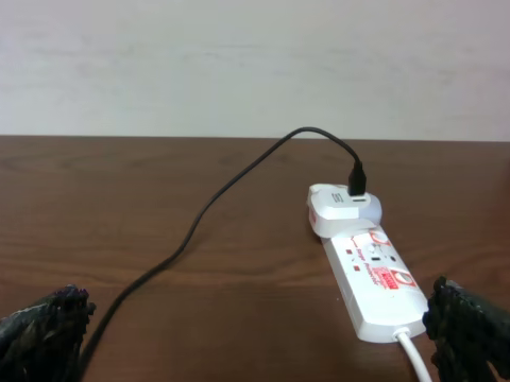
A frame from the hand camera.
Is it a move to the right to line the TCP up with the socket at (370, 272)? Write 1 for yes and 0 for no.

1

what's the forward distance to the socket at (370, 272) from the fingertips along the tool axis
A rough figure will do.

about 7 in

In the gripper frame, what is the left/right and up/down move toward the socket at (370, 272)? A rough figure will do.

4 in to the right, 5 in down

